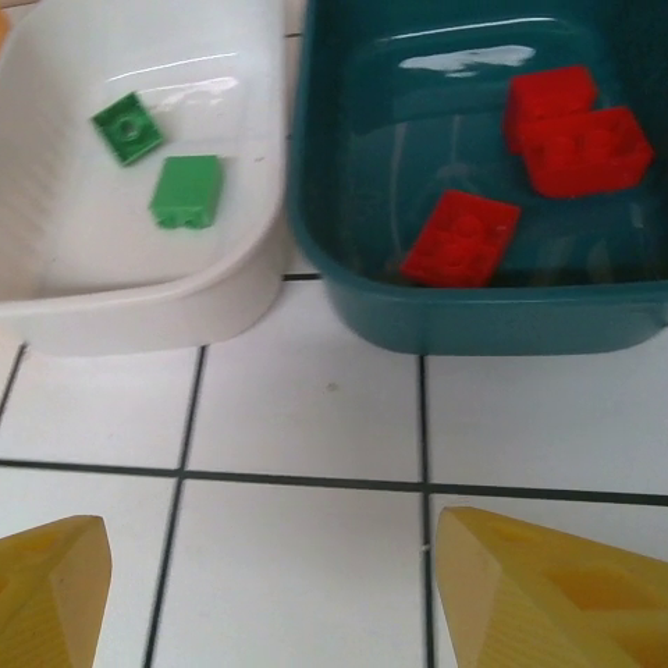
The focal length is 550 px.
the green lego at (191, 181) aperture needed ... 3 cm
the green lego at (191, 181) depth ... 29 cm
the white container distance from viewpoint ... 31 cm
